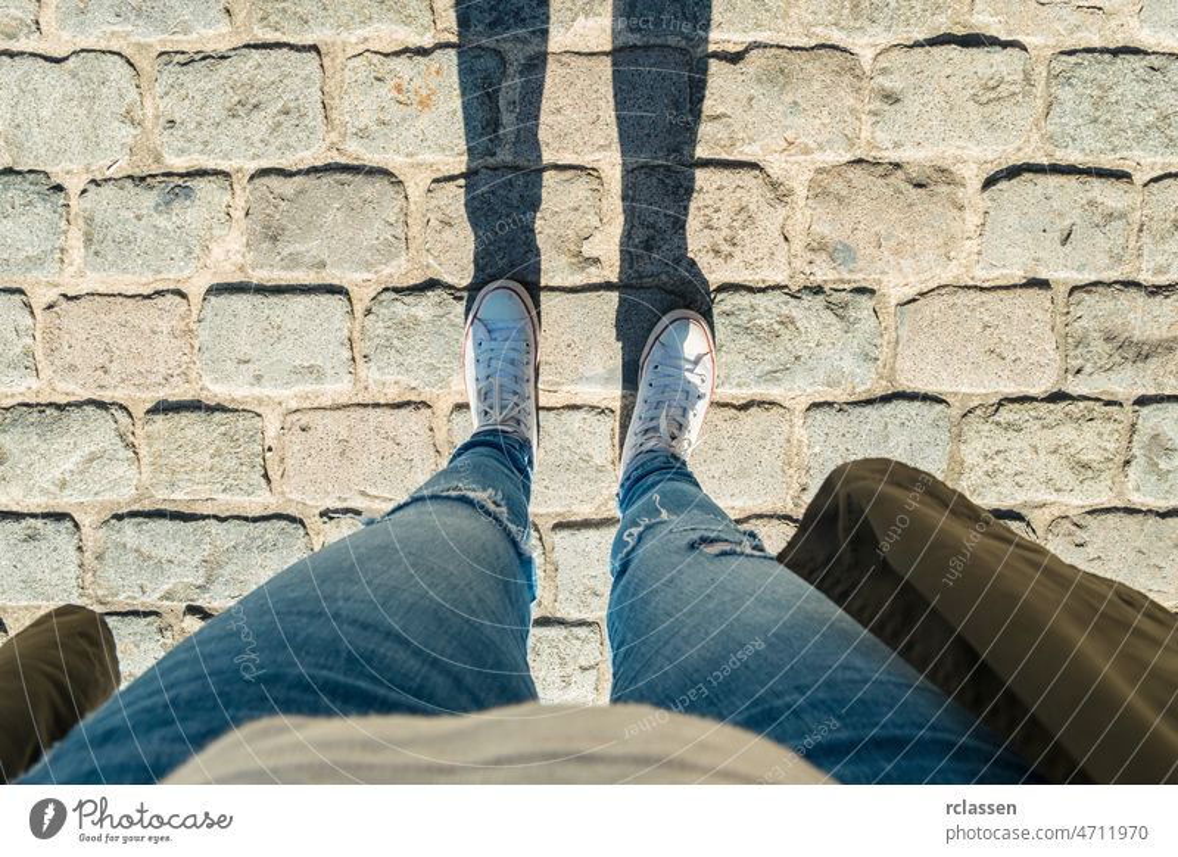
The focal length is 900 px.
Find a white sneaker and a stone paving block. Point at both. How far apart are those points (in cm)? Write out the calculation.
White sneaker: at (672, 388), depth ≈ 115.4 cm
Stone paving block: at (192, 555), depth ≈ 122.6 cm
Difference in the image plane ≈ 68.4 cm
Depth difference = 122.6 - 115.4 = 7.2 cm
Straight-line distance = √(difference in the image plane² + depth difference²) = √(68.4² + 7.2²) = 68.8 cm
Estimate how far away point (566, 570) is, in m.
1.221
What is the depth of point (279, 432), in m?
1.200
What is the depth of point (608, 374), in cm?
120.6
